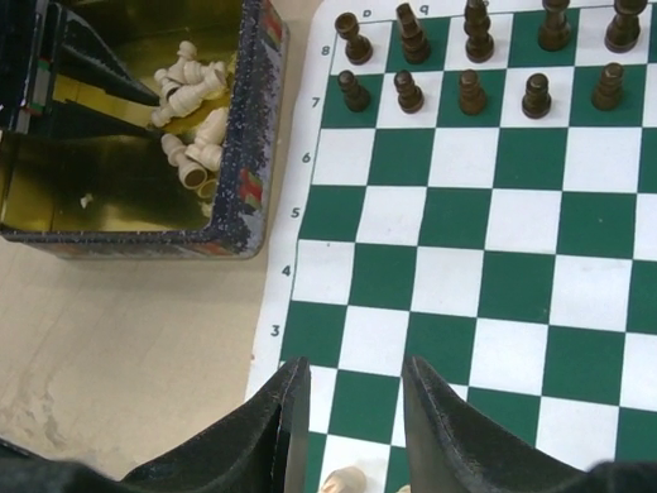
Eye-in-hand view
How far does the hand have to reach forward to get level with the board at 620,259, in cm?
approximately 11.3cm

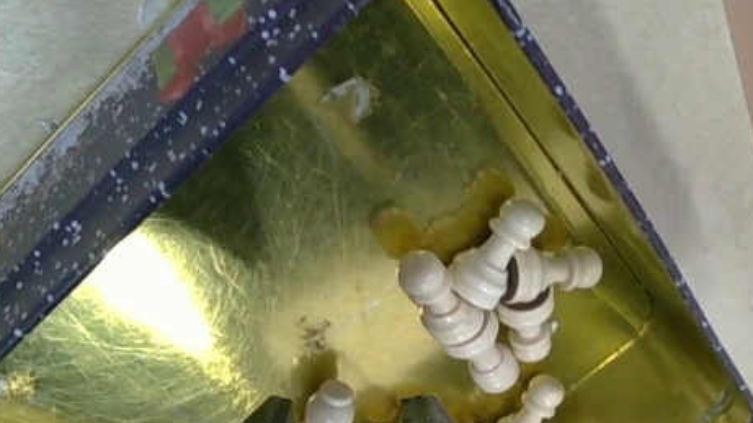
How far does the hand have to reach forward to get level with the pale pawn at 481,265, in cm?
approximately 3.9cm

